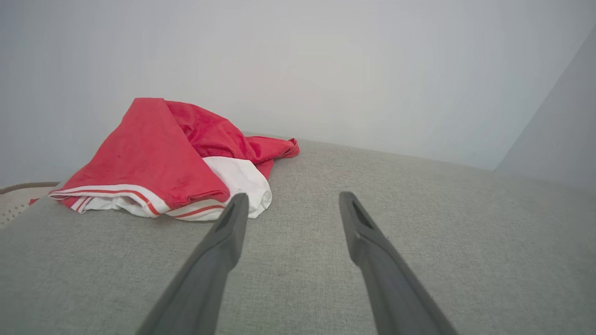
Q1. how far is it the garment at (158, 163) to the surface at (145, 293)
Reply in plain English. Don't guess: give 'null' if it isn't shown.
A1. That's roughly 11.7 cm.

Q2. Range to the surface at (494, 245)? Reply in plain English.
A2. Roughly 24.9 cm from the viewpoint.

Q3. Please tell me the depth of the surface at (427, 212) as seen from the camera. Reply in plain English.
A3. It's roughly 28.4 cm from the lens.

